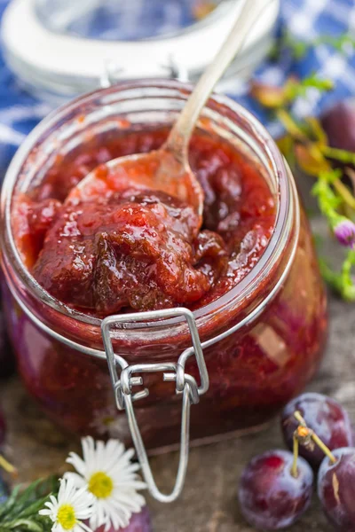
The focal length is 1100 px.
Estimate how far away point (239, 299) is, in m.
0.305
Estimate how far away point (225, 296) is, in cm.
30.3
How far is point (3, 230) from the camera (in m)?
0.329
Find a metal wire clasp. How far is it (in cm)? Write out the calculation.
Position in the image: (169, 375)
Opposite edges: (149, 313), (169, 501)
Size in pixels = √((169 − 149)² + (501 − 313)²) = 189 px
Physical size ≈ 5.1 cm
Depth = focal length × physical size / size in pixels = 1100 × 5.1 / 189 = 29.7 cm
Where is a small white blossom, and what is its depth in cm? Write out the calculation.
Position in the image: (108, 481)
Opposite edges: (89, 436), (125, 526)
Size in pixels = √((125 − 89)² + (526 − 436)²) = 97 px
Physical size ≈ 3.0 cm
Depth = focal length × physical size / size in pixels = 1100 × 3.0 / 97 = 34.0 cm
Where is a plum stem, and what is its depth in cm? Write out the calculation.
Position in the image: (315, 438)
Opposite edges: (295, 412), (335, 462)
Size in pixels = √((335 − 295)² + (462 − 412)²) = 64 px
Physical size ≈ 1.9 cm
Depth = focal length × physical size / size in pixels = 1100 × 1.9 / 64 = 32.7 cm
